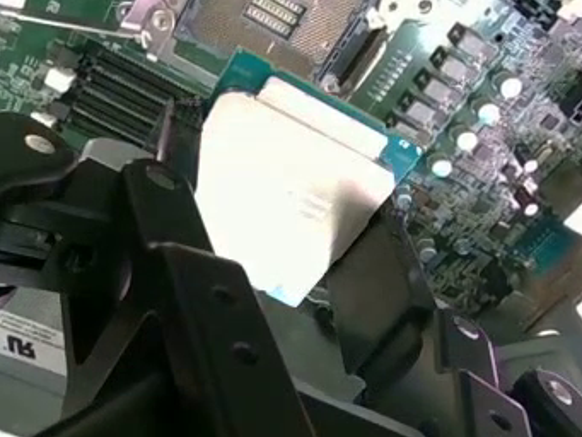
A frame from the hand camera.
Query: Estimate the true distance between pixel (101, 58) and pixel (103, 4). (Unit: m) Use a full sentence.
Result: The distance from pixel (101, 58) to pixel (103, 4) is 0.020 m.
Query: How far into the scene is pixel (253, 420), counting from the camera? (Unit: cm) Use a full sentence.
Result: Pixel (253, 420) appears at a camera distance of 7.1 cm.
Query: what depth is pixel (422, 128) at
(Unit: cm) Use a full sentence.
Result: The z-distance from the camera to pixel (422, 128) is 27.9 cm.
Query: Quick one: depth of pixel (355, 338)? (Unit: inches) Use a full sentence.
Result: The z-distance from the camera to pixel (355, 338) is 5.7 in.
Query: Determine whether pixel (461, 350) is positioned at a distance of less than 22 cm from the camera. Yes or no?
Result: yes
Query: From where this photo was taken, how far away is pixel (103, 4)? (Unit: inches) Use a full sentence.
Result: Pixel (103, 4) is at a depth of 9.7 in.
